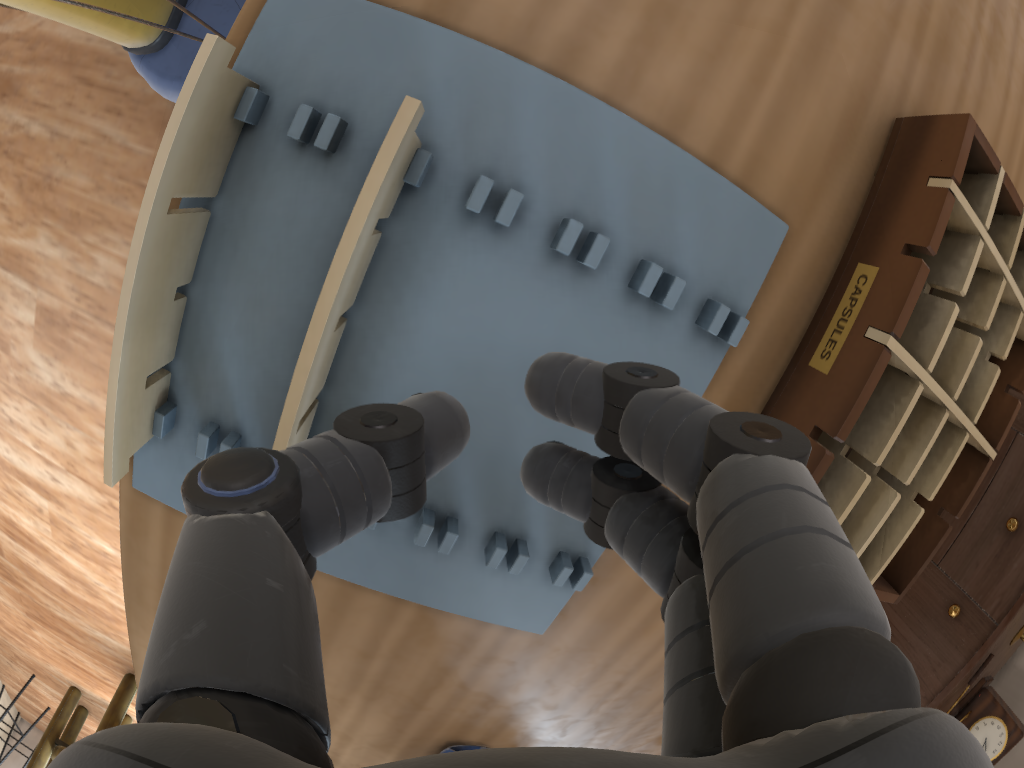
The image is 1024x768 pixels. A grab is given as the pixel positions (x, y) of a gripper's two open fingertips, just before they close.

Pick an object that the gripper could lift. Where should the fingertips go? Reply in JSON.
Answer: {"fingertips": [[476, 562], [513, 524]]}

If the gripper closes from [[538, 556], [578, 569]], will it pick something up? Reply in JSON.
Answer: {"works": false, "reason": "blocked"}

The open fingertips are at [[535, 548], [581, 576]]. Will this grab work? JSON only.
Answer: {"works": false, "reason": "blocked"}

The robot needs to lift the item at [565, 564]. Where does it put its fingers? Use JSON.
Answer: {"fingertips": [[541, 584], [577, 540]]}

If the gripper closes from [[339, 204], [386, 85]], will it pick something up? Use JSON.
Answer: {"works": false, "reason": "slips"}

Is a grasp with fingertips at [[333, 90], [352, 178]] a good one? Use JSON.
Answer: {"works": false, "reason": "blocked"}

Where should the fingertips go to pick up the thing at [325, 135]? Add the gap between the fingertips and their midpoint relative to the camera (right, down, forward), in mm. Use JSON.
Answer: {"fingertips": [[317, 183], [352, 89]], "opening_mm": 47, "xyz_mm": [-81, -113, 192]}

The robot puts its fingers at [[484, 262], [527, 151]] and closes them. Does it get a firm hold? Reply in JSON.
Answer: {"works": true}

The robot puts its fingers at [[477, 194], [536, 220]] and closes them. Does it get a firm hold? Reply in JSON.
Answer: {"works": false, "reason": "blocked"}

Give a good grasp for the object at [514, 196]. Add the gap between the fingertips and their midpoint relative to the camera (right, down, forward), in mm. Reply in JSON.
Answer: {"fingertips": [[496, 239], [517, 174]], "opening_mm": 32, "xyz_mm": [-2, -81, 213]}

